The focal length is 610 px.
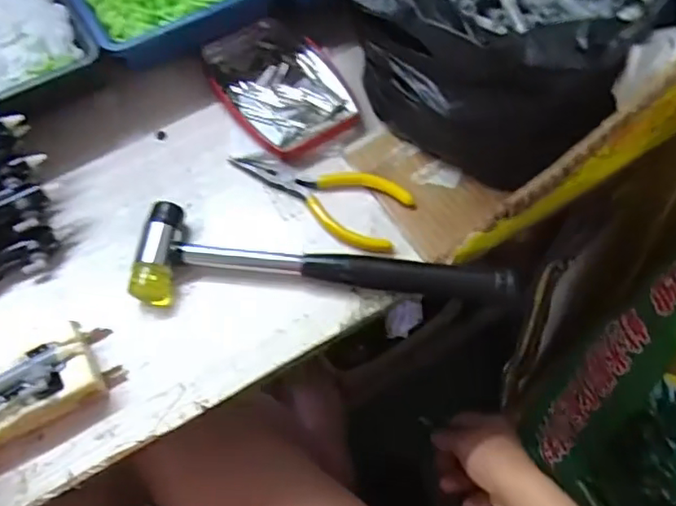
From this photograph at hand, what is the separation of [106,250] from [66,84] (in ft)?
0.415

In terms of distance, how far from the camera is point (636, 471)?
60.0cm

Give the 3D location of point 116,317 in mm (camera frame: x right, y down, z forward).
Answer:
(-137, 40, 377)

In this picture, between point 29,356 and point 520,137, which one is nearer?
point 29,356

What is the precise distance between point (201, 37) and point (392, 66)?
5.98 inches

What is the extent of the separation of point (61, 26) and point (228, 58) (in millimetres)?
116

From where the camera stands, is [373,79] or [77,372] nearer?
[77,372]

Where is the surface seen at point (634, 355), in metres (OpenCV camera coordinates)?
(0.266, 0.092, 0.547)

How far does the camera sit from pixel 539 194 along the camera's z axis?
364 mm

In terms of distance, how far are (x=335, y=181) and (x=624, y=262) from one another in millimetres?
402

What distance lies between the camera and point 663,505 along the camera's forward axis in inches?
23.17

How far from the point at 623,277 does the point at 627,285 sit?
1.5 centimetres

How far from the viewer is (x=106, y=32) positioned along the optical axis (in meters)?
0.415

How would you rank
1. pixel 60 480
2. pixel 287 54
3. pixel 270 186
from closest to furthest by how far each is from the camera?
pixel 60 480 → pixel 270 186 → pixel 287 54

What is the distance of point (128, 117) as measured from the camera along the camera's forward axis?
0.454m

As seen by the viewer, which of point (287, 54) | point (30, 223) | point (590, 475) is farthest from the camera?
point (590, 475)

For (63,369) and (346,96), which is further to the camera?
(346,96)

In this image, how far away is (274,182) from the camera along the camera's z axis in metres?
0.414

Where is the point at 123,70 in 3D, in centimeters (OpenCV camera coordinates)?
(-15.6, -13.3, 44.4)

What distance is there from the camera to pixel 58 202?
397 mm

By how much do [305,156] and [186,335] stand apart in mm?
146

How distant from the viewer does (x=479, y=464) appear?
1.510 feet

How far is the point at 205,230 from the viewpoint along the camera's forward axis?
0.410 m
